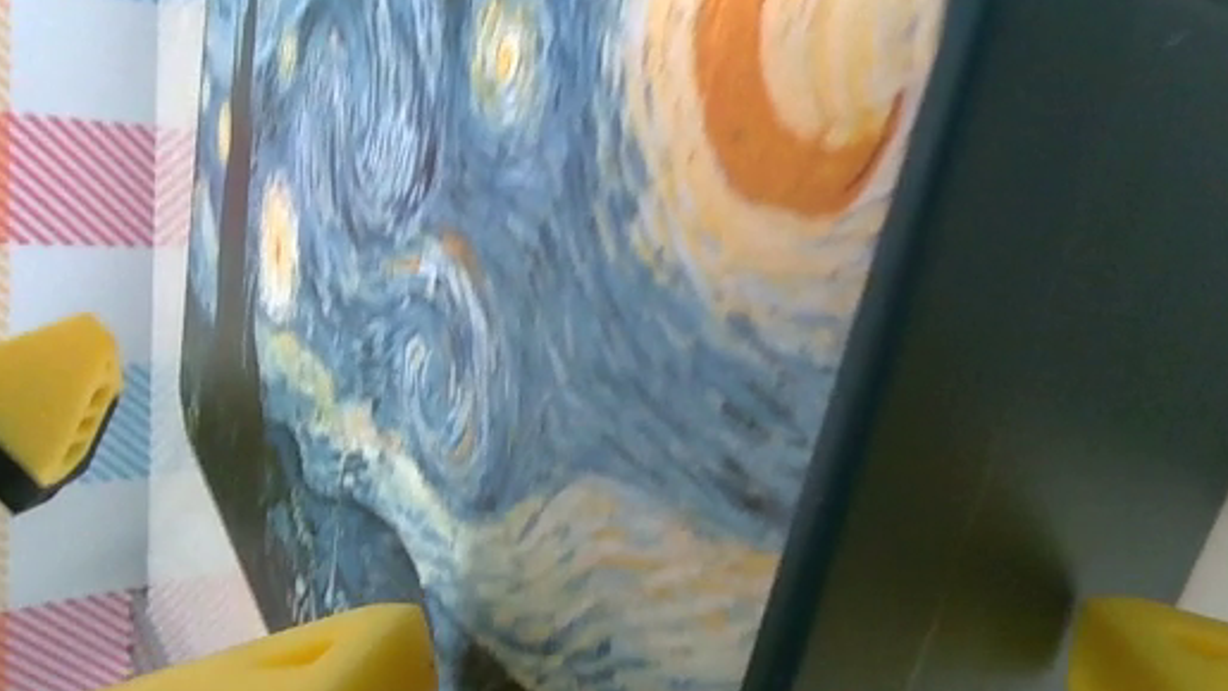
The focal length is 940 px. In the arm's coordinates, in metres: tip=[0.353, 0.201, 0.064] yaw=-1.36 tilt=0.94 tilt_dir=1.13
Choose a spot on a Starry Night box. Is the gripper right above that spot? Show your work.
Starry Night box: at (768, 239)
Going straight down, the gripper lands at: (747, 649)
Gap right in the picture ≈ 0.024 m
Gap up in the picture ≈ 0.038 m
Picture right, in the arm's axes = (cos(yaw), sin(yaw)) = (cos(-1.36), sin(-1.36)) = (0.209, -0.978)
Picture up, in the arm's axes = (-sin(yaw), cos(yaw)) = (0.978, 0.209)
Move = gap right * picture right + gap up * picture up = 0.024 * (0.209, -0.978) + 0.038 * (0.978, 0.209) = (0.042, -0.016) m
Goal = tip + move = (0.353, 0.201) + (0.042, -0.016) = (0.395, 0.185) m
Distance to move = sqrt(0.042^2 + (-0.016)^2) = 0.045 m
Lined up (within 0.02 m)? 0.045 >= 0.02, so no
